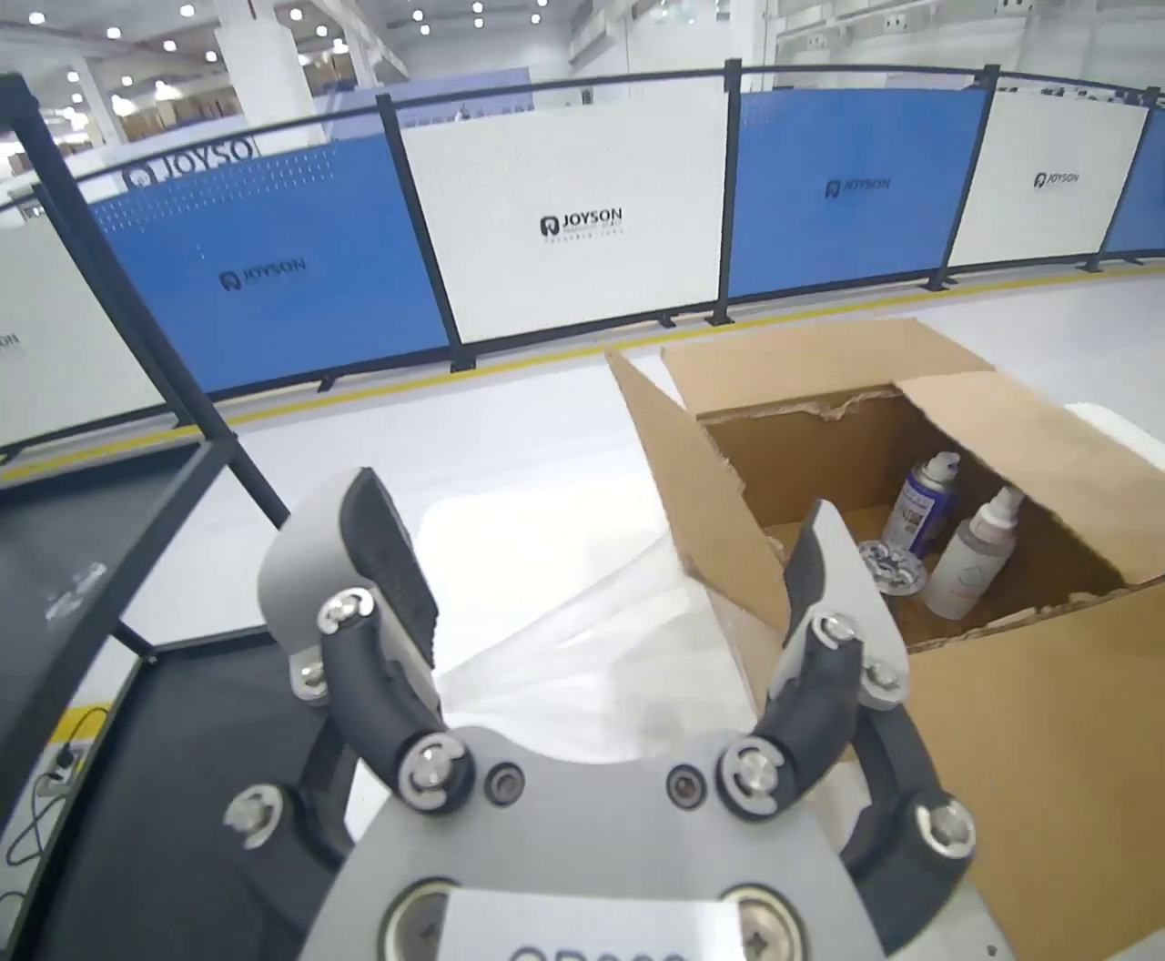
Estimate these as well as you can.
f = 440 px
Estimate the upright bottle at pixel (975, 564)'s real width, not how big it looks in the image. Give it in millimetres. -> I'd estimate 41 mm.
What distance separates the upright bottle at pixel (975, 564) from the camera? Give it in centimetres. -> 32.2 cm or so.
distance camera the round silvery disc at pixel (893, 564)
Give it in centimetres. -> Roughly 35.3 cm from the viewpoint.
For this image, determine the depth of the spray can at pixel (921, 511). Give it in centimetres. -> The depth is 37.9 cm.
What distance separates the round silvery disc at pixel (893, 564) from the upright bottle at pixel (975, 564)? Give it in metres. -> ~0.056 m
